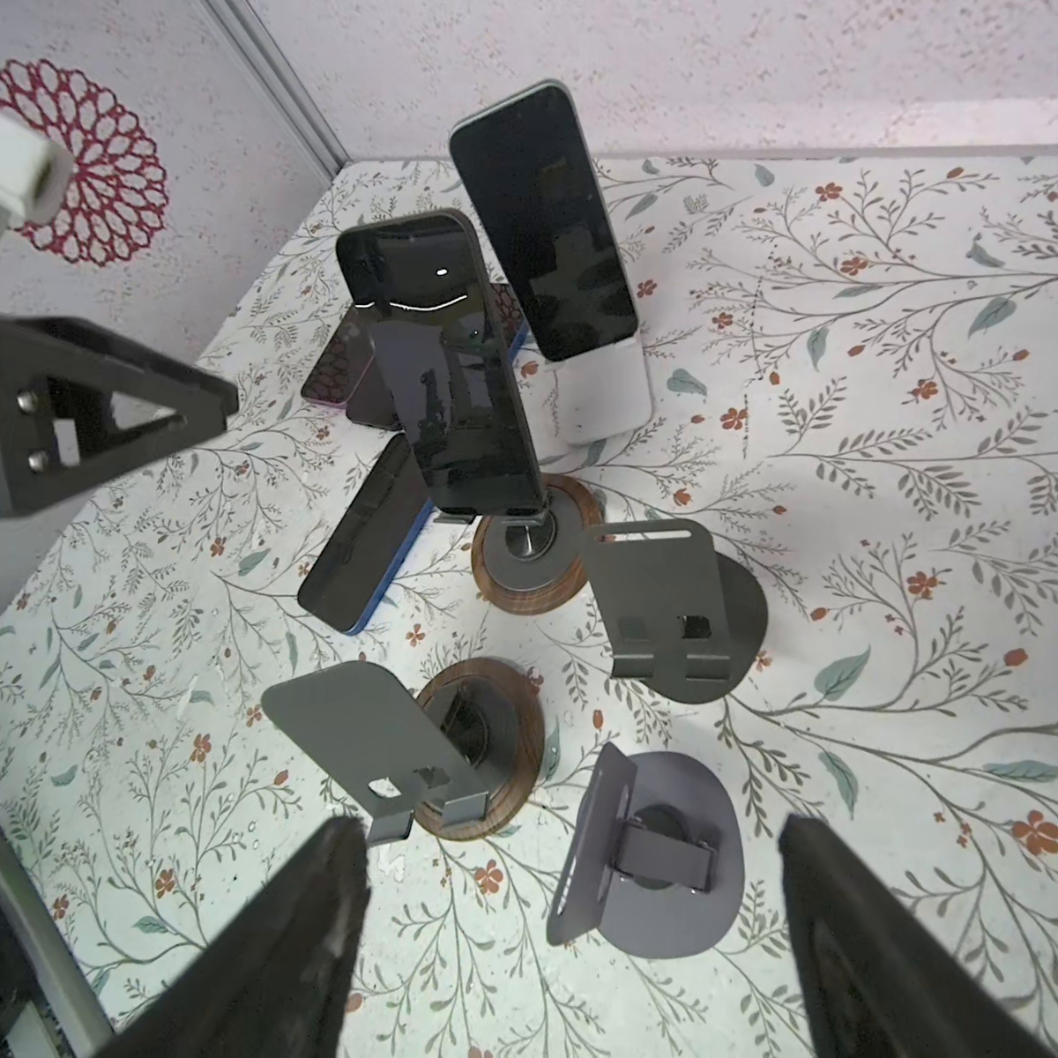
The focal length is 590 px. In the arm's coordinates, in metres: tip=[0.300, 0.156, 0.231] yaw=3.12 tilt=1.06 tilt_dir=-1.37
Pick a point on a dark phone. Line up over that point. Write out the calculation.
Dark phone: pixel (519, 148)
Where the gripper would land: (744, 881)
Offset right in the picture ≈ -0.050 m
Offset up in the picture ≈ 0.317 m
Picture right, in the arm's axes = (cos(yaw), sin(yaw)) = (cos(3.12), sin(3.12)) = (-1.000, 0.022)
Picture up, in the arm's axes = (-sin(yaw), cos(yaw)) = (-0.022, -1.000)
Move = offset right * picture right + offset up * picture up = -0.050 * (-1.000, 0.022) + 0.317 * (-0.022, -1.000) = (0.043, -0.318) m
Target = tip + move = (0.300, 0.156) + (0.043, -0.318) = (0.343, -0.162) m
Length of the move = sqrt(0.043^2 + (-0.318)^2) = 0.321 m
Lined up before the move (within 0.02 m)? 0.321 >= 0.02, so no
